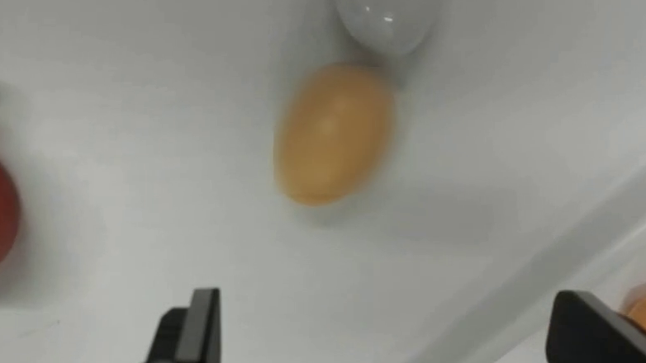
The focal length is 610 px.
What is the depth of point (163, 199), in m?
0.299
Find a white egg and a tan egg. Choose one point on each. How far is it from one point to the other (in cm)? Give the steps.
White egg: at (387, 11), depth: about 22.6 cm
Tan egg: at (333, 134), depth: about 24.5 cm
Gap in the image plane: about 4.6 cm
Depth gap = 24.5 - 22.6 = 1.9 cm
Total distance = sqrt(gap in the image plane^2 + depth gap^2) = sqrt(4.6^2 + 1.9^2) = 5.0 cm
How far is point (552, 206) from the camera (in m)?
0.297
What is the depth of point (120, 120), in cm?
28.2
